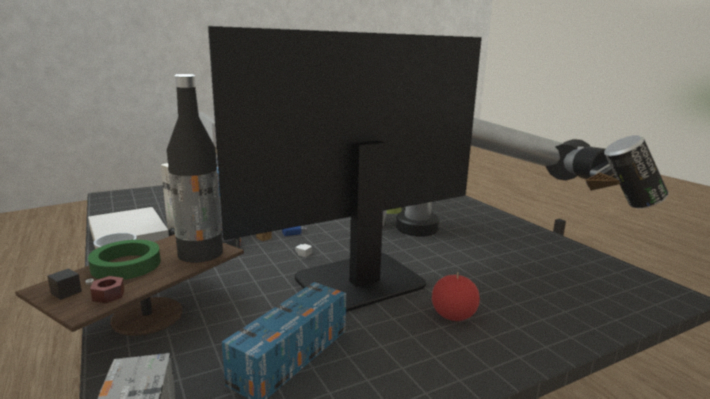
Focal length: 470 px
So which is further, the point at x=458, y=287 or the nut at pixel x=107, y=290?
The point at x=458, y=287.
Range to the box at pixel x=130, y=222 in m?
1.098 m.
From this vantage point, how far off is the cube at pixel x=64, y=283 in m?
0.659 m.
